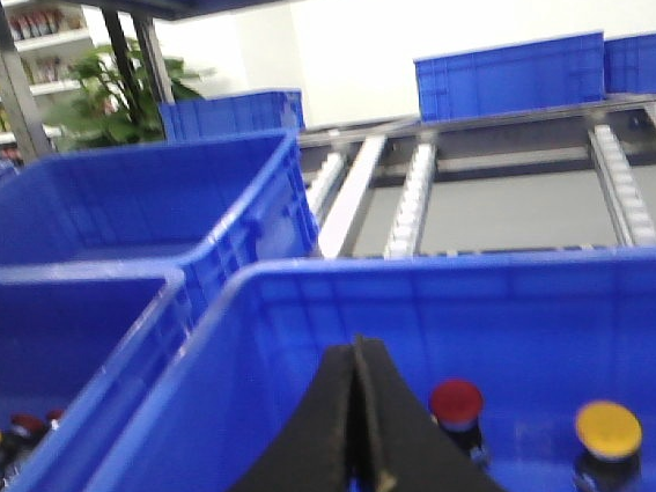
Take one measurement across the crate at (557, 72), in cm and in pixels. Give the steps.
Real size ≈ 41.8 cm
Edges: (419, 91), (602, 66)
Apparent size = √((602 − 419)² + (91 − 66)²) = 185 px
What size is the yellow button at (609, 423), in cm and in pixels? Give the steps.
Real size ≈ 3.8 cm
Edges: (609, 402), (609, 460)
Apparent size = 460 − 402 = 58 px
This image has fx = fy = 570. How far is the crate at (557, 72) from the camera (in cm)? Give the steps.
Depth = focal length × real size ÷ apparent size = 570 × 41.8 ÷ 185 = 128.8 cm
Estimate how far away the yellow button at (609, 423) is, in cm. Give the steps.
Depth = focal length × real size ÷ apparent size = 570 × 3.8 ÷ 58 = 37.3 cm
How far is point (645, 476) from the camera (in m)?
0.41
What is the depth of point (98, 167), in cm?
84.9
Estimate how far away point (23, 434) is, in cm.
53.6
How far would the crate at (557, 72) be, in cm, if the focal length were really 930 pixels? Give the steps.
Depth = focal length × real size ÷ apparent size = 930 × 41.8 ÷ 185 = 210.1 cm
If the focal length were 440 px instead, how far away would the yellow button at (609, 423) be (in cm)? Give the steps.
Depth = focal length × real size ÷ apparent size = 440 × 3.8 ÷ 58 = 28.8 cm
